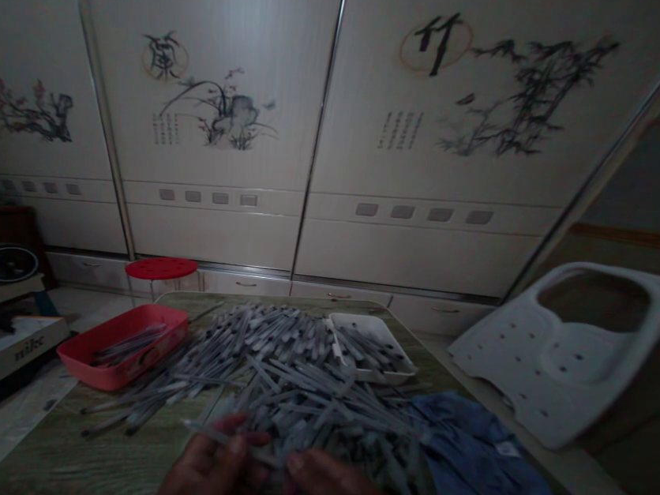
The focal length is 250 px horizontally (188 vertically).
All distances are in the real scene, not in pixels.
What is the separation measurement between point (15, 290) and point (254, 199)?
3.885 feet

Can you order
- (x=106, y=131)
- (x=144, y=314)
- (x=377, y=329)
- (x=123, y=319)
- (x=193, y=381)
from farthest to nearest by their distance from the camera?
1. (x=106, y=131)
2. (x=377, y=329)
3. (x=144, y=314)
4. (x=123, y=319)
5. (x=193, y=381)

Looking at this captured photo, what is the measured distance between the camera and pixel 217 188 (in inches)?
47.12

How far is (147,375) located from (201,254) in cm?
108.2

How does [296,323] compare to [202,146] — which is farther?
[202,146]

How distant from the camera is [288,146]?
1125 mm

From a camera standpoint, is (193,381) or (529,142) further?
(529,142)

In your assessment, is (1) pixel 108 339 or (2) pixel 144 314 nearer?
(1) pixel 108 339

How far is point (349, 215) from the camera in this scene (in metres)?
1.244

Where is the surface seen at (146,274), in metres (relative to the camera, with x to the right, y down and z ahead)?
(-0.794, 0.151, 0.932)

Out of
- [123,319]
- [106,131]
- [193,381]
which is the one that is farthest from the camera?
[106,131]

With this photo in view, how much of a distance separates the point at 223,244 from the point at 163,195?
0.466 m

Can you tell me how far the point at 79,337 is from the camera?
0.324 m

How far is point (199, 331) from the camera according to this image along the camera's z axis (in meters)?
0.494

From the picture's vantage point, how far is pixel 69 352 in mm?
300

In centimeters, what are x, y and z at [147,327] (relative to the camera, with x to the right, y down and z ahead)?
(-40.1, 23.5, 45.9)

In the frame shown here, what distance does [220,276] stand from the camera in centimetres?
132.8

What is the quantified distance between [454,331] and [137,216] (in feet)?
6.319

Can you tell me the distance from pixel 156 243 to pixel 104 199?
0.415 metres

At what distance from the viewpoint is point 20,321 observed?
0.761 meters

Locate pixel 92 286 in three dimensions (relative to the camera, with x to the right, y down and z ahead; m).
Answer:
(-1.600, 0.332, 1.350)

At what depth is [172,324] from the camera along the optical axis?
0.487 metres

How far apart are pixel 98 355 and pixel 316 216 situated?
105.4 centimetres
